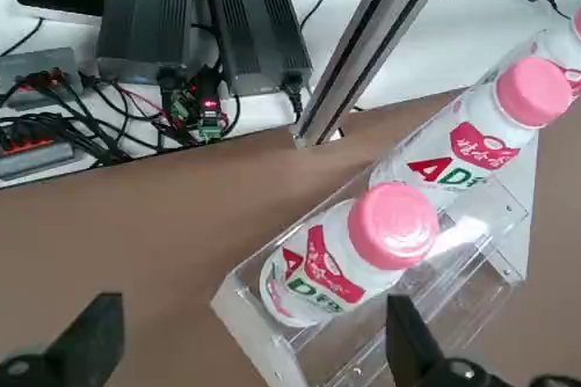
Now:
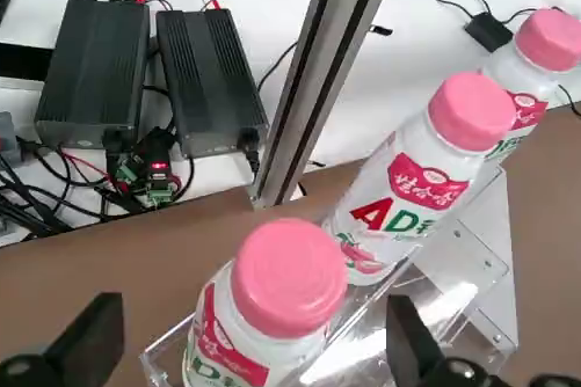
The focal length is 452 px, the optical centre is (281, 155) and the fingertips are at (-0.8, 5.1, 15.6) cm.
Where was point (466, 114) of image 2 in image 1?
[530, 96]
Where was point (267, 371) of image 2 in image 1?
[363, 291]
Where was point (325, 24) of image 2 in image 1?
out of view
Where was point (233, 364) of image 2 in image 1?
[335, 285]
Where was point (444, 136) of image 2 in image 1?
[508, 112]
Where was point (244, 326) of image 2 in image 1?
[355, 259]
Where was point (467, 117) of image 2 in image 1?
[531, 99]
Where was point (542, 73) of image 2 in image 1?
out of view
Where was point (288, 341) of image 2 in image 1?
[389, 271]
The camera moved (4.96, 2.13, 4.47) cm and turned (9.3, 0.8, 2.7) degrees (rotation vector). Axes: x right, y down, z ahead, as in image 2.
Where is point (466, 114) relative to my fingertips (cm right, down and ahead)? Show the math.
Same point in image 1: (530, 96)
Lens distortion: small
Corrected for the turn = (530, 96) rotated by (-9.3, -0.8, -2.7) degrees = (518, 159)
Disparity in x = 518 − 466 = 52 px
Pixels from centre = 518 − 281 = 237 px
Depth = (focal length × move right − pixels from centre × move ahead) ÷ disparity = (452 × 4.96 − 237 × 4.47) ÷ 52 = (2241.92 − 1059.39) ÷ 52 = 1182.53 ÷ 52 = 22.7 cm
Right of the camera = (x − centre x) × depth ÷ focal length = (466 − 281) × 22.7 ÷ 452 = 9.3 cm
Down from the camera = (y − centre y) × depth ÷ focal length = (114 − 155) × 22.7 ÷ 452 = -2.1 cm
Offset = (right, down, depth) − fingertips = (9.3, -2.1, 22.7) − (-0.8, 5.1, 15.6) = (10.1, -7.2, 7.1) cm
If I closed now, would that point be between the fingertips? no
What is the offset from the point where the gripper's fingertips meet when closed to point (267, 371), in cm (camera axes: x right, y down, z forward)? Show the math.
Same point in image 1: (363, 291)
Lens distortion: small
Corrected for the turn = (363, 291) rotated by (-9.3, -0.8, -2.7) degrees = (370, 371)
Disparity in x = 370 − 267 = 103 px
Pixels from centre = 370 − 281 = 89 px
Depth = (focal length × move right − pixels from centre × move ahead) ÷ disparity = (452 × 4.96 − 89 × 4.47) ÷ 103 = (2241.92 − 397.83) ÷ 103 = 1844.09 ÷ 103 = 17.9 cm
Right of the camera = (x − centre x) × depth ÷ focal length = (267 − 281) × 17.9 ÷ 452 = -0.6 cm
Down from the camera = (y − centre y) × depth ÷ focal length = (371 − 155) × 17.9 ÷ 452 = 8.6 cm
Offset = (right, down, depth) − fingertips = (-0.6, 8.6, 17.9) − (-0.8, 5.1, 15.6) = (0.2, 3.5, 2.3) cm
If I closed now, would that point be between the fingertips? no
